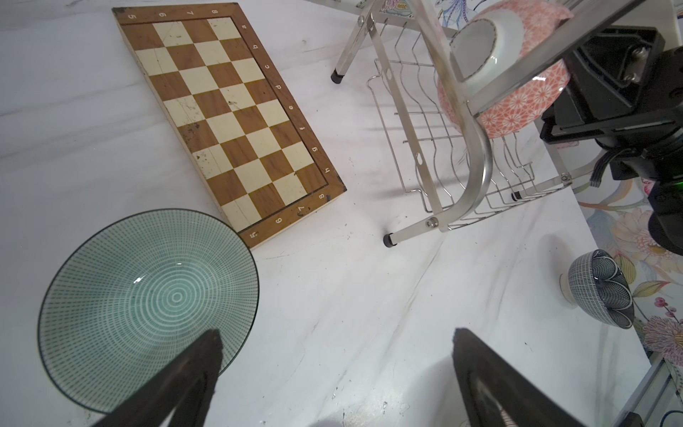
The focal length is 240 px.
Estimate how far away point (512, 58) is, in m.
0.185
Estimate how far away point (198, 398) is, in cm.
8.1
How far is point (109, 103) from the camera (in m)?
0.222
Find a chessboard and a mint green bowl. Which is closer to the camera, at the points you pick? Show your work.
Chessboard: pixel (266, 171), depth ≈ 23.4 cm
Mint green bowl: pixel (160, 280), depth ≈ 18.9 cm
Depths: 18.9 < 23.4
Closer to the camera: mint green bowl
